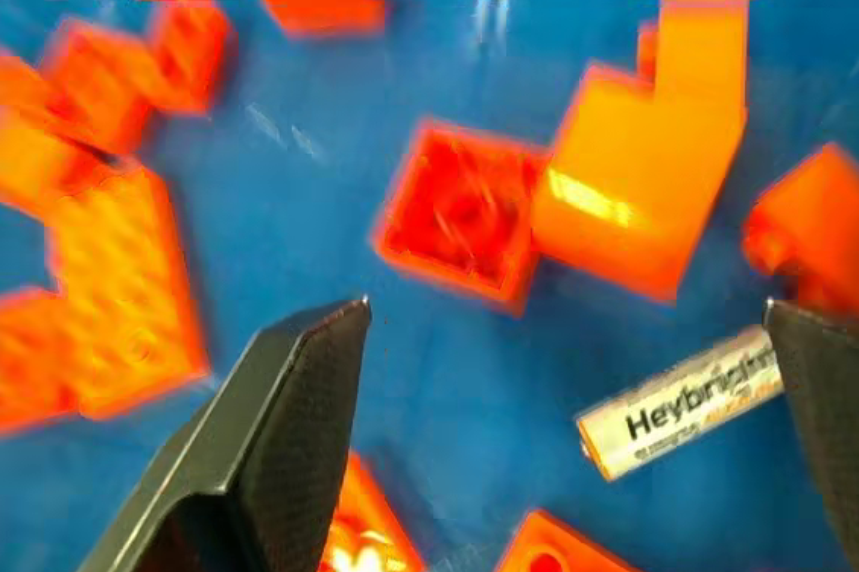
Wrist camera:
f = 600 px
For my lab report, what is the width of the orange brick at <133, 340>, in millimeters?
About 32 millimeters
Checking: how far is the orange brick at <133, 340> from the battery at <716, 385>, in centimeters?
About 13.8 centimeters
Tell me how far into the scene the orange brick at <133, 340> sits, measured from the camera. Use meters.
About 0.151 meters
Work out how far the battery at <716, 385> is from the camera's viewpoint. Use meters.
About 0.117 meters
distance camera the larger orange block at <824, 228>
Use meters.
About 0.109 meters
